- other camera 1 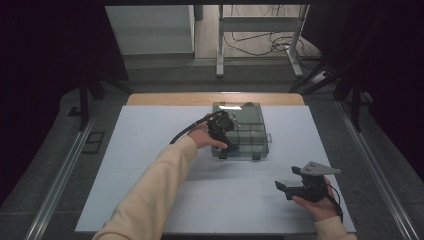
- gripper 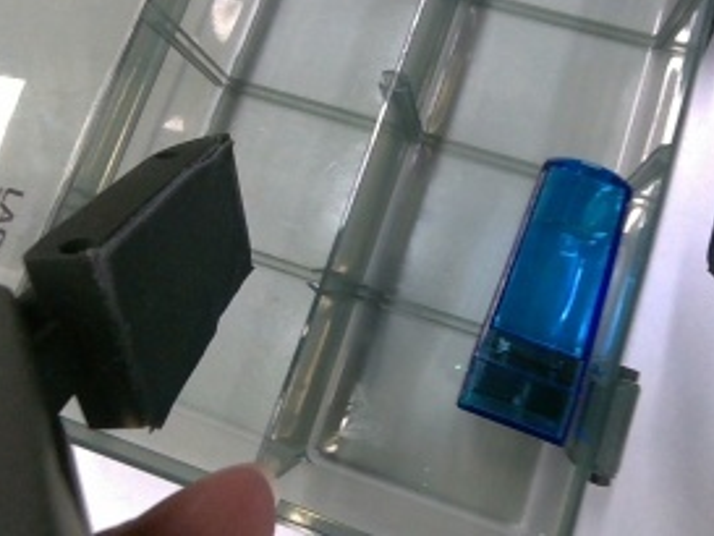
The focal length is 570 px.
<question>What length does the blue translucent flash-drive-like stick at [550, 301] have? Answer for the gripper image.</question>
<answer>5.3 centimetres</answer>
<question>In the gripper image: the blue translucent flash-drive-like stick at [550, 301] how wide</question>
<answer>2.0 centimetres</answer>
